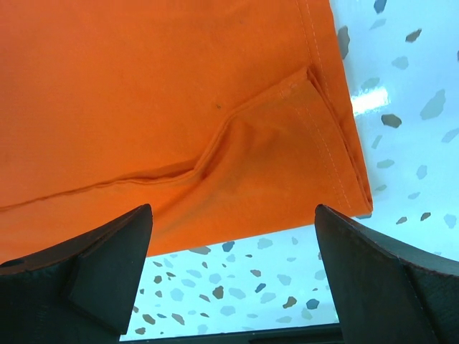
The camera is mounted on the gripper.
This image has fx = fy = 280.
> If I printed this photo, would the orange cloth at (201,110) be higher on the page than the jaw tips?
Yes.
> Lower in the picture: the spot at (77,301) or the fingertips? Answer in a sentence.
The spot at (77,301) is lower in the picture.
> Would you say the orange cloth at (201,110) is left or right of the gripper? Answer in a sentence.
Horizontally, the orange cloth is offset from the gripper to the left.
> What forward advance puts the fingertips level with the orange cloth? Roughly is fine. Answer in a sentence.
Depth-wise, along the approach, the orange cloth lies in front of the fingers by 90 mm.
